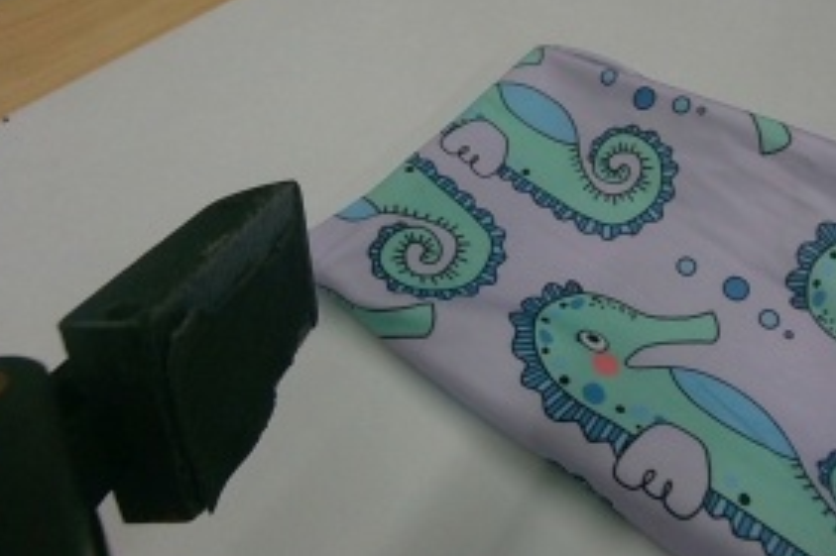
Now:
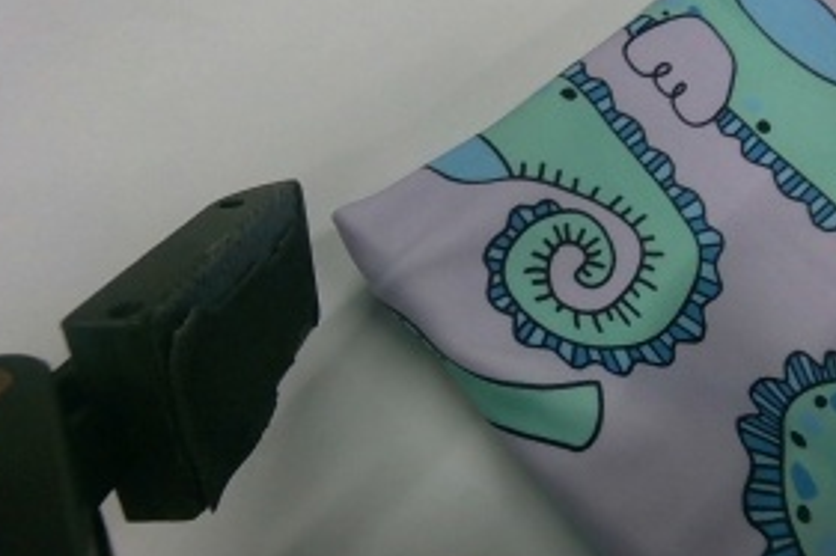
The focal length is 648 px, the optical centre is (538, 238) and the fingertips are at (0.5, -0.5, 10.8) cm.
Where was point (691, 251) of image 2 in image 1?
[486, 240]
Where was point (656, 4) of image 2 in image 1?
[459, 116]
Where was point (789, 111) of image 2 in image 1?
[540, 161]
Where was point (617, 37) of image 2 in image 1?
[437, 136]
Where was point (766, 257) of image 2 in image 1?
[530, 238]
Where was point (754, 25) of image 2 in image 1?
[517, 118]
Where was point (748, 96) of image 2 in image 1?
[516, 157]
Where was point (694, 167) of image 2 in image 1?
[486, 198]
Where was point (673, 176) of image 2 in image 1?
[474, 204]
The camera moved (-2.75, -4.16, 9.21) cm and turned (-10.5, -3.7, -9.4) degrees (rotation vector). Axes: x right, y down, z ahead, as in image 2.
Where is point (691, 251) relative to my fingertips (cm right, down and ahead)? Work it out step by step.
Match in image 1: (486, 240)
Lens distortion: small
With the camera's turn undone = (486, 240) rotated by (10.5, 3.7, 9.4) degrees = (538, 115)
Parallax in x = 538 − 691 = -153 px
Pixels from centre = 538 − 538 = 0 px
Depth = (focal length × move right − pixels from centre × move ahead) / parallax = (648 × (-2.75) − 0 × 9.21) / (-153) = (-1782 − 0) / (-153) = -1782 / (-153) = 11.6 cm
Right of the camera = (x − centre x) × depth / focal length = (691 − 538) × 11.6 / 648 = 2.7 cm
Down from the camera = (y − centre y) × depth / focal length = (251 − 238) × 11.6 / 648 = 0.2 cm
From the fingertips = (right, down, depth) − fingertips = (2.7, 0.2, 11.6) − (0.5, -0.5, 10.8) = (2.2, 0.7, 0.8) cm
Is that point where the fingertips would close? maybe
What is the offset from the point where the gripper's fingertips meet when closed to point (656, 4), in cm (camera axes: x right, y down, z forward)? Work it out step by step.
Match in image 1: (459, 116)
Lens distortion: small
With the camera's turn undone = (459, 116) rotated by (10.5, 3.7, 9.4) degrees = (530, -20)
Parallax in x = 530 − 656 = -126 px
Pixels from centre = 530 − 538 = -8 px
Depth = (focal length × move right − pixels from centre × move ahead) / parallax = (648 × (-2.75) − (-8) × 9.21) / (-126) = (-1782 − (-73.68)) / (-126) = -1708.32 / (-126) = 13.6 cm
Right of the camera = (x − centre x) × depth / focal length = (656 − 538) × 13.6 / 648 = 2.5 cm
Down from the camera = (y − centre y) × depth / focal length = (4 − 238) × 13.6 / 648 = -4.9 cm
From the fingertips = (right, down, depth) − fingertips = (2.5, -4.9, 13.6) − (0.5, -0.5, 10.8) = (2.0, -4.4, 2.8) cm
Is that point where the fingertips would close? no
